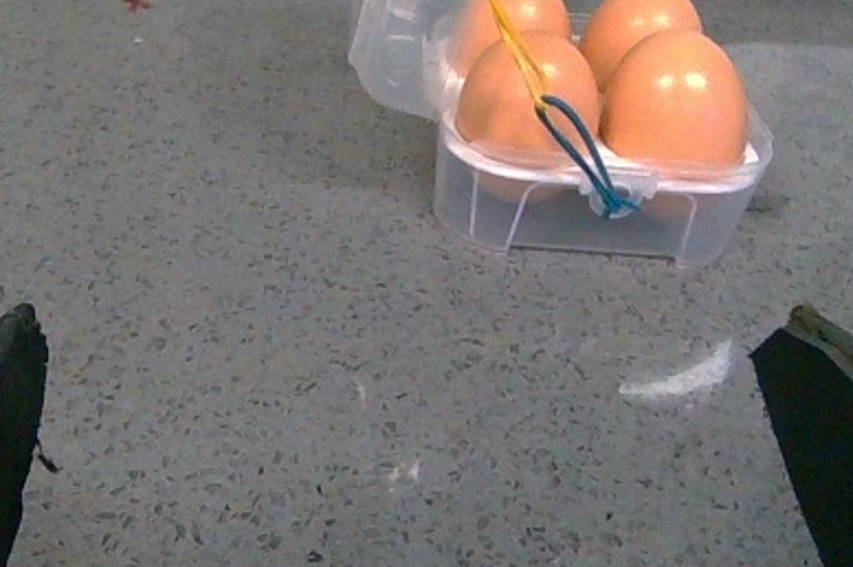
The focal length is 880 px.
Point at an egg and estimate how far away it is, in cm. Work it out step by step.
Pixel: (673, 97)
Edge pixels: (605, 98), (746, 98)
Span in the image = 746 - 605 = 141 px
Physical span ≈ 4.0 cm
Distance = focal length · physical span / span in the image = 880 · 4.0 / 141 = 25.0 cm
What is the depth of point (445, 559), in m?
0.183
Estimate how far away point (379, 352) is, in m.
0.232
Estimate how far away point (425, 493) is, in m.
0.197
